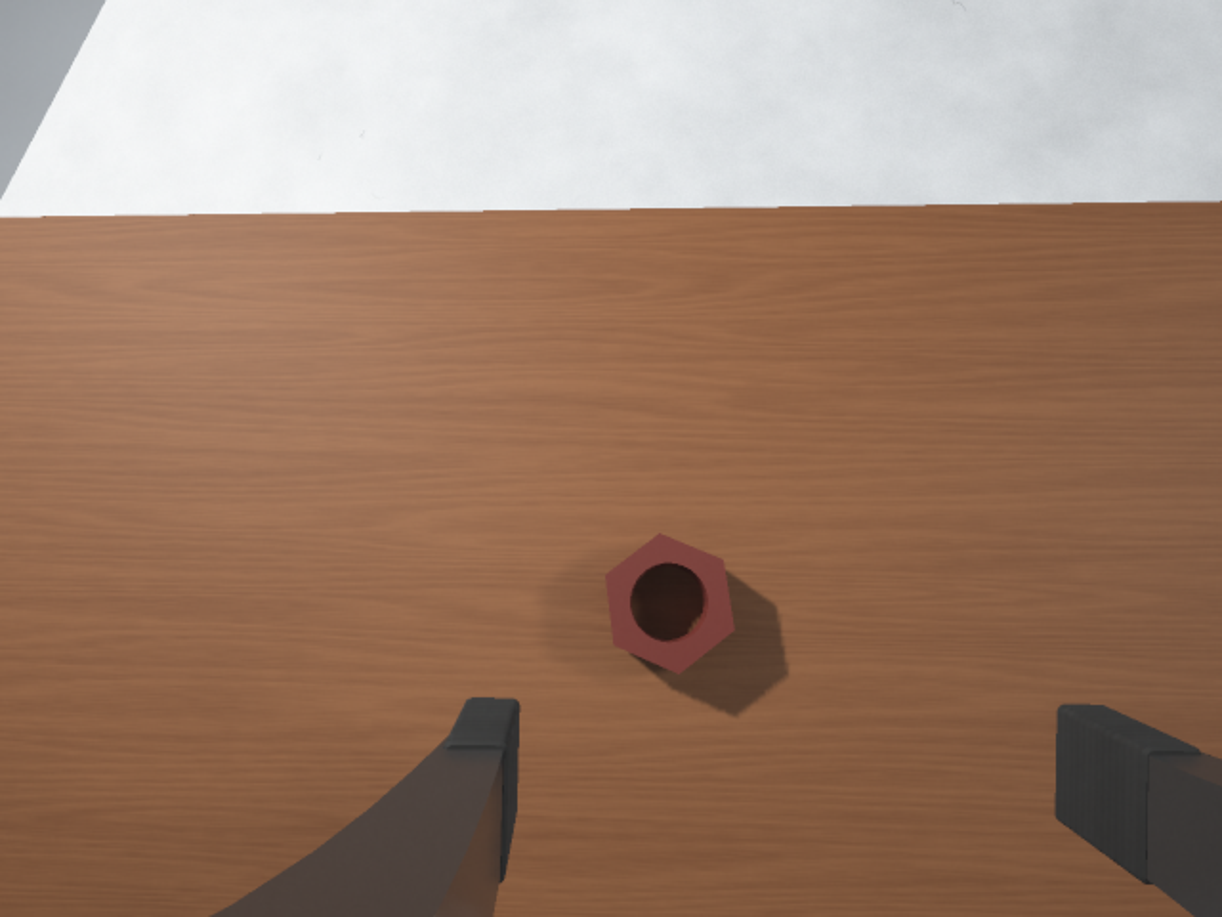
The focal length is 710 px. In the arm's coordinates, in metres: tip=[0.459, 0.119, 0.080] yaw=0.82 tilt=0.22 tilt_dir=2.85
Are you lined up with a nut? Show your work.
Nut: at (715, 602)
Going straight down, the gripper lands at: (715, 680)
Offset right in the picture ≈ -0.001 m
Offset up in the picture ≈ 0.026 m
Picture right, in the arm's axes = (cos(yaw), sin(yaw)) = (cos(0.82), sin(0.82)) = (0.682, 0.731)
Picture up, in the arm's axes = (-sin(yaw), cos(yaw)) = (-0.731, 0.682)
Move = offset right · picture right + offset up · picture up = -0.001 · (0.682, 0.731) + 0.026 · (-0.731, 0.682) = (-0.020, 0.017) m
Target = tip + move = (0.459, 0.119) + (-0.020, 0.017) = (0.439, 0.136) m
Length of the move = √((-0.020)² + 0.017²) = 0.026 m
Lined up (within 0.02 m)? 0.026 ≥ 0.02, so no
